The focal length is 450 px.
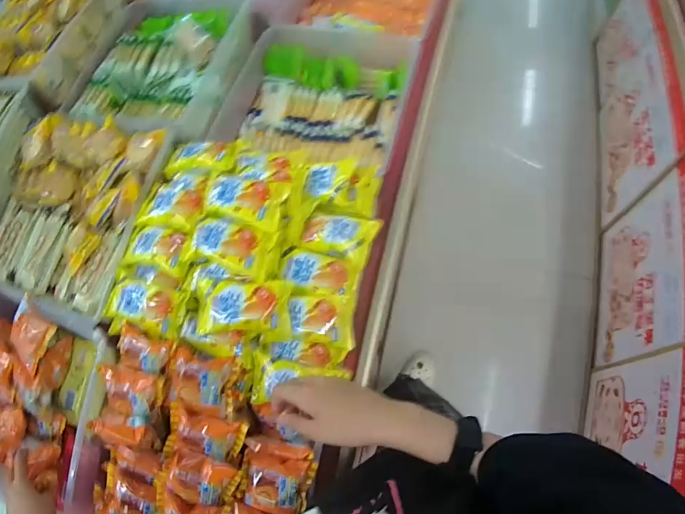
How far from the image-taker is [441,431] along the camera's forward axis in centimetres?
36.3

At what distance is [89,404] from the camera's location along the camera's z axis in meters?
0.484

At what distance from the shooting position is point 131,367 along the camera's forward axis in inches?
19.72

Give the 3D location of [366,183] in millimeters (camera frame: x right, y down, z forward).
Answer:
(31, -97, 590)

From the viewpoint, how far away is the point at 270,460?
1.623 feet

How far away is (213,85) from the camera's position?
0.702 metres

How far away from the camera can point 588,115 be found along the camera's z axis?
64.78 inches

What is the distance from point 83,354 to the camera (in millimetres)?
572

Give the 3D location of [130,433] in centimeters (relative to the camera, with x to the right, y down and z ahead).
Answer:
(-25.6, 19.8, 45.7)

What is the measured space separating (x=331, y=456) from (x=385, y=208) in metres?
0.403

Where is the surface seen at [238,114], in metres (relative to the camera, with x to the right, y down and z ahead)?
(-0.193, -0.253, 0.765)

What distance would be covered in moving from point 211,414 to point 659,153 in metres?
1.274

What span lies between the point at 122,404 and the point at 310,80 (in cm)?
61.9

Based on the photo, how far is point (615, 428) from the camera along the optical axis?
973mm

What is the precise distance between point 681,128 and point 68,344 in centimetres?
139.6

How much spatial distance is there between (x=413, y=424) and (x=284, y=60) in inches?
27.34

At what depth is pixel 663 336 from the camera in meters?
0.868
